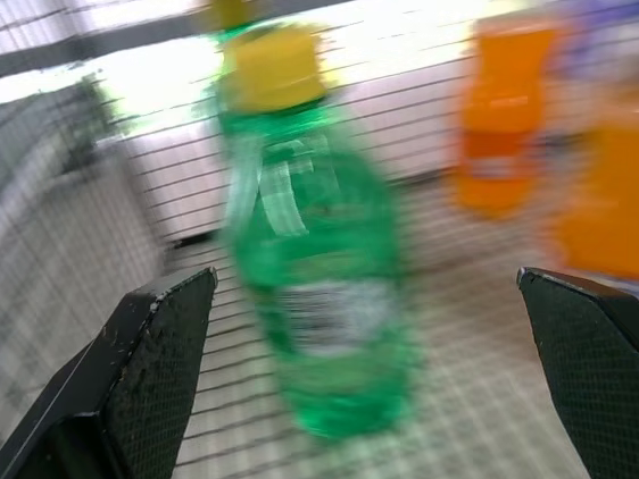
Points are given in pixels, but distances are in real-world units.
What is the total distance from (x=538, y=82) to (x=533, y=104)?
0.042 feet

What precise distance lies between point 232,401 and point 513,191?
212 mm

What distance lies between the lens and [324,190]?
0.137m

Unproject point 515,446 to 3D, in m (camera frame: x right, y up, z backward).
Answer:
(0.079, -0.083, -0.176)

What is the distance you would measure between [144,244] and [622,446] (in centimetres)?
32.2

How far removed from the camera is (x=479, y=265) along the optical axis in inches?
10.49

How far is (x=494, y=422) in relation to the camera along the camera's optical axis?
0.186 metres

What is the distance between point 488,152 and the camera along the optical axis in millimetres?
274

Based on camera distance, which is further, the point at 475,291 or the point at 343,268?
the point at 475,291

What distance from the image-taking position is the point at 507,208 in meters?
0.295

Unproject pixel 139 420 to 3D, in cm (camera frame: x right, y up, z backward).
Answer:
(-2.6, -2.6, -6.4)

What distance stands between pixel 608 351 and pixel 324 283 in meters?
0.087

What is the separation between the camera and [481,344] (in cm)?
21.9

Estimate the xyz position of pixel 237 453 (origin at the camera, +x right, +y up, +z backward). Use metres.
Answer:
(-0.036, -0.094, -0.194)

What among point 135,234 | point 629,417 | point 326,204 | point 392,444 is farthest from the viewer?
point 135,234

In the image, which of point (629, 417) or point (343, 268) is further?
point (343, 268)

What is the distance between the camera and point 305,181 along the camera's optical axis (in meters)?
0.137

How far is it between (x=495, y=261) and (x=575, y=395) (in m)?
0.197

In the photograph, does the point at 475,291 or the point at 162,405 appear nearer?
the point at 162,405

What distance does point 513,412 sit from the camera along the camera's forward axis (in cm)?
18.8

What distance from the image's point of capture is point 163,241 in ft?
1.112

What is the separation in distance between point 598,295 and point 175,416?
0.074 m

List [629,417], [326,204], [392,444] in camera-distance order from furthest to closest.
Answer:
[392,444]
[326,204]
[629,417]
